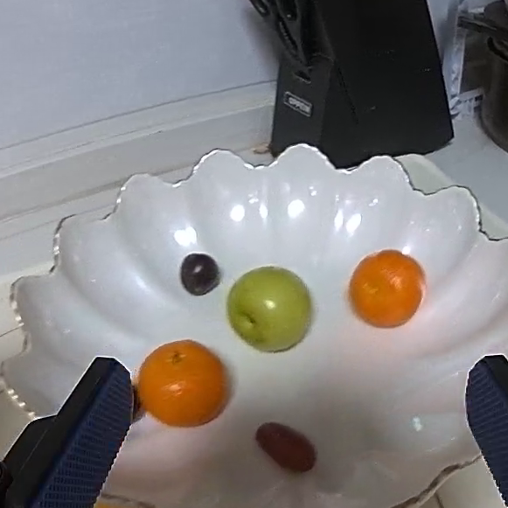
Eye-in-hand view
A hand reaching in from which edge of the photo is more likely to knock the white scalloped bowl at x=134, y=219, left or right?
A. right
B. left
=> B.
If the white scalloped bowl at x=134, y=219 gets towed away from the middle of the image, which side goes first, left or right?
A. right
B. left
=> B.
